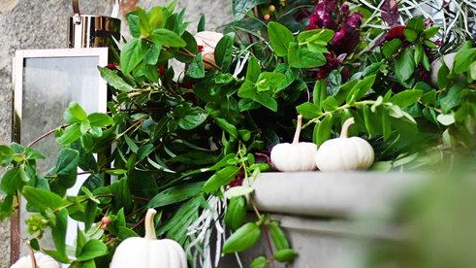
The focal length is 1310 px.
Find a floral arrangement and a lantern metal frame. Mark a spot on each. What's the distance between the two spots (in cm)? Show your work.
Floral arrangement: pixel (246, 102), depth ~ 171.9 cm
Lantern metal frame: pixel (60, 103), depth ~ 182.4 cm
Gap in the image plane ~ 26.2 cm
Depth gap = 182.4 - 171.9 = 10.5 cm
Total distance = sqrt(gap in the image plane**2 + depth gap**2) = sqrt(26.2**2 + 10.5**2) = 28.2 cm
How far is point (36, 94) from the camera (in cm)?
183.4
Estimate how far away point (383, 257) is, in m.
0.926
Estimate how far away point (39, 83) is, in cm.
183.3
